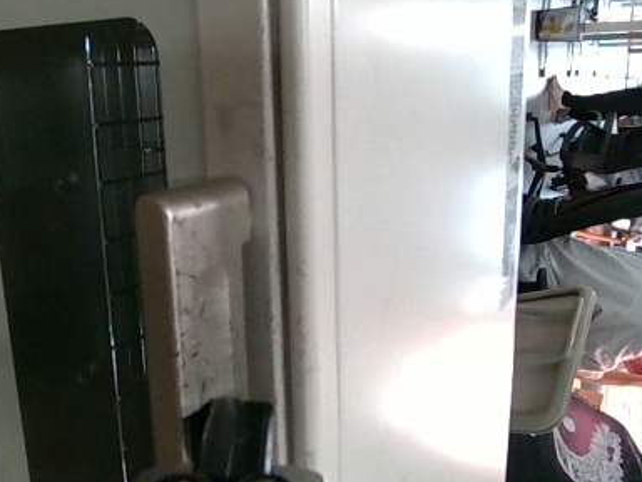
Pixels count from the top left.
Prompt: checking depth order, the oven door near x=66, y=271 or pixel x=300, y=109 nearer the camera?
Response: Pixel x=300, y=109 sits closer.

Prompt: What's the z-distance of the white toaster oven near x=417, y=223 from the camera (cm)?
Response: It's about 21.1 centimetres away.

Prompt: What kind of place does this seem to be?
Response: It looks like a bright indoor room with people and chairs in the background.

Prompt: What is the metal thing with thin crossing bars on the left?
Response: A wire rack

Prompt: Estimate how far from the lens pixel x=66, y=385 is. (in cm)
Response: About 25.0 centimetres.

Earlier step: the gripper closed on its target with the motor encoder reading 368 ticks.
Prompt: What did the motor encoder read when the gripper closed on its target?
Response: The motor encoder read 368 ticks.

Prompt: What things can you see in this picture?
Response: A handle, dark glass, a wire rack, a white panel, a tray, chairs and people

